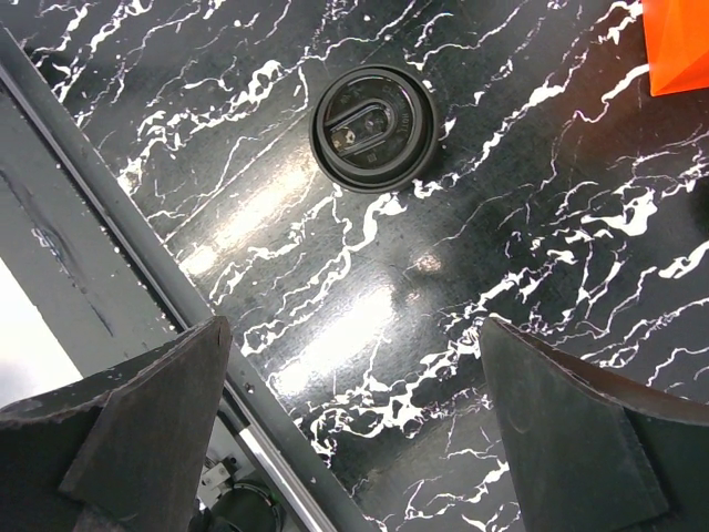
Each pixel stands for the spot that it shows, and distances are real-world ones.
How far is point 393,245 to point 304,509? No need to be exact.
about 266 millimetres
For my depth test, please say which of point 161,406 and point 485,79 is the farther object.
point 485,79
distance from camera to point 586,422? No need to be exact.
about 80 millimetres
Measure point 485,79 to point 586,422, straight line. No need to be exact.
about 355 millimetres
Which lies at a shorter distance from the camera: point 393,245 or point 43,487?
point 43,487
